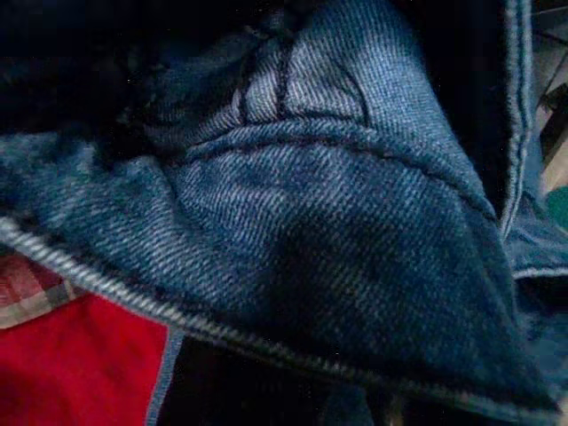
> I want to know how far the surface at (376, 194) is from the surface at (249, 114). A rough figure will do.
27 millimetres.
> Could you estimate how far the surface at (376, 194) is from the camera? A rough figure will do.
55 millimetres.
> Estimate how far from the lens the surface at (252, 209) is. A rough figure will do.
60 millimetres.
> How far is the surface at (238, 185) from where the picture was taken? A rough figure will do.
63 millimetres.
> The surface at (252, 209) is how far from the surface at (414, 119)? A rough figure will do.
31 millimetres.
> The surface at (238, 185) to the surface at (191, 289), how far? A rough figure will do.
19 millimetres.
